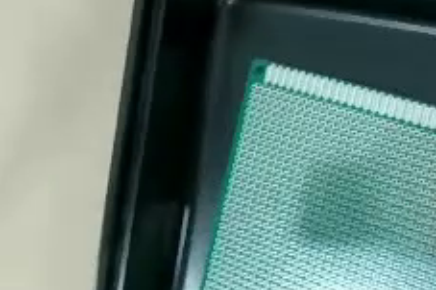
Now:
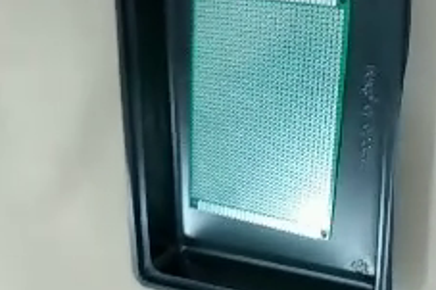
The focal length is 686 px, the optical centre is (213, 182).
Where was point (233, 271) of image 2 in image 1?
out of view
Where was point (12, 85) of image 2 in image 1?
out of view
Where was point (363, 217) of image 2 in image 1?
out of view
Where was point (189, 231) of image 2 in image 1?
out of view
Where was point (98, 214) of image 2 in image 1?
out of view
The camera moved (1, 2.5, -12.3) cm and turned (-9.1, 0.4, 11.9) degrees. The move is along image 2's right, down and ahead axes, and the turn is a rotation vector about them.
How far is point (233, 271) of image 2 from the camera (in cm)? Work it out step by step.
In image 1: out of view, so can't triangulate
Estimated depth ~ 35.6 cm
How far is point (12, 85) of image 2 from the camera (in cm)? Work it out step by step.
In image 1: out of view, so can't triangulate
Estimated depth ~ 40.9 cm
